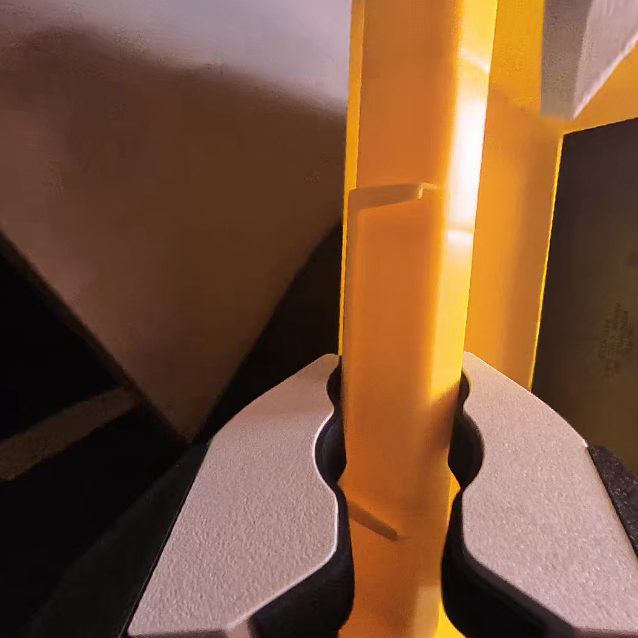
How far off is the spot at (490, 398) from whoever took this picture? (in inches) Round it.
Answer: Around 4 in.
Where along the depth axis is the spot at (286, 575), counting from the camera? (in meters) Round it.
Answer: About 0.07 m.
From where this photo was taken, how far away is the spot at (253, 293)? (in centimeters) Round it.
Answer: Maybe 17 cm.
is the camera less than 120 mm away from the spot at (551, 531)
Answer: yes
